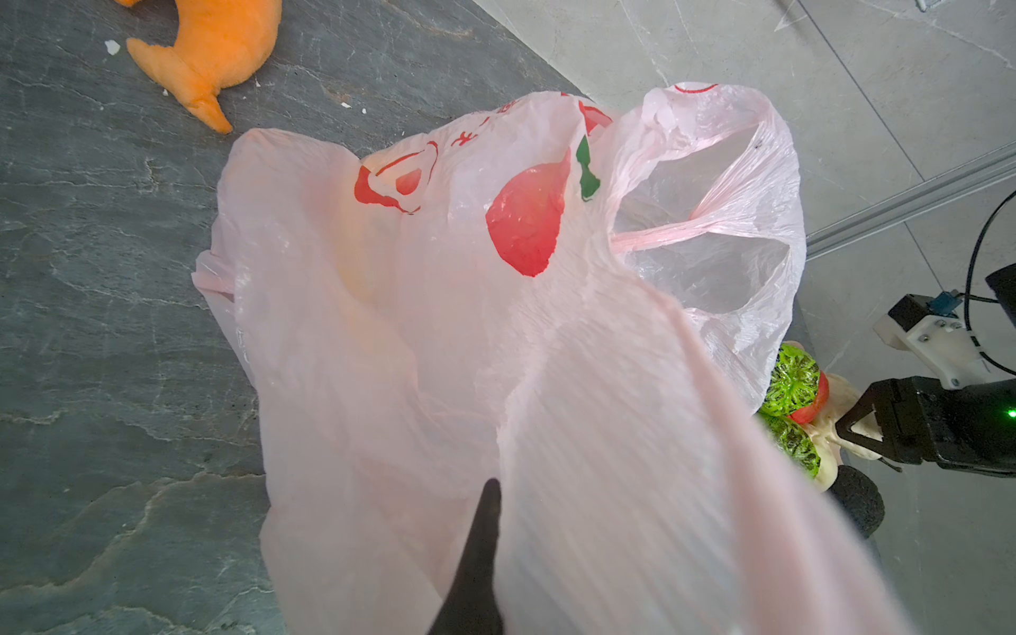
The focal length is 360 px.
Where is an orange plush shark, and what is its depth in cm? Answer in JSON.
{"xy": [227, 32], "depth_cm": 21.9}
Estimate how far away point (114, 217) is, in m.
0.186
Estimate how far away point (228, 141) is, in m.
0.231
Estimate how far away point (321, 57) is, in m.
0.294
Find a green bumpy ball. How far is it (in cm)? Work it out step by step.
Position in the image: (791, 391)
Opposite edges: (783, 415), (804, 352)
Apparent size = sqrt((804 - 783)^2 + (415 - 352)^2) = 66 px
Real size: about 6.1 cm
Distance from the camera = focal length * real size / apparent size = 360 * 6.1 / 66 = 33.3 cm
